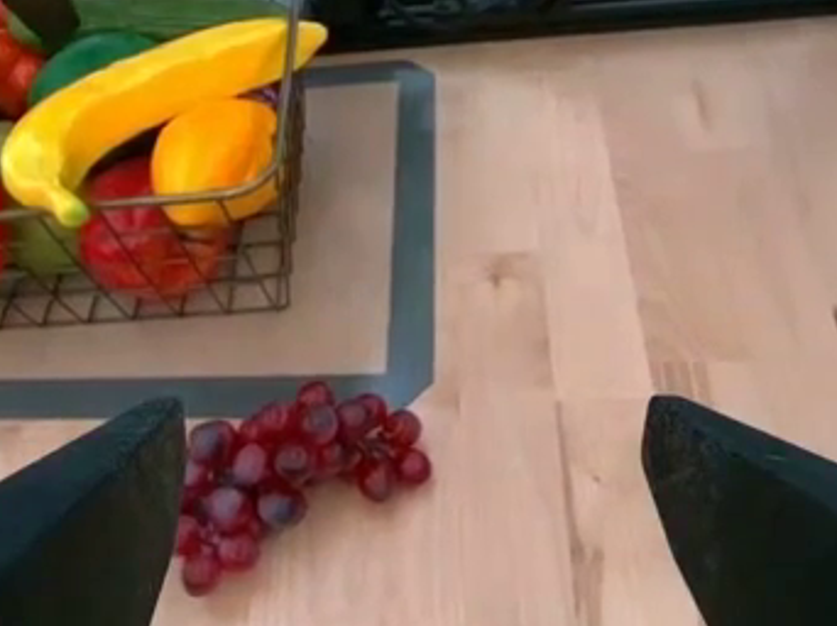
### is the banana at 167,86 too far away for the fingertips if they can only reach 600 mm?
No

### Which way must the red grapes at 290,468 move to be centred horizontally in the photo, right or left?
right

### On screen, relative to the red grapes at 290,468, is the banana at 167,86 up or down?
up

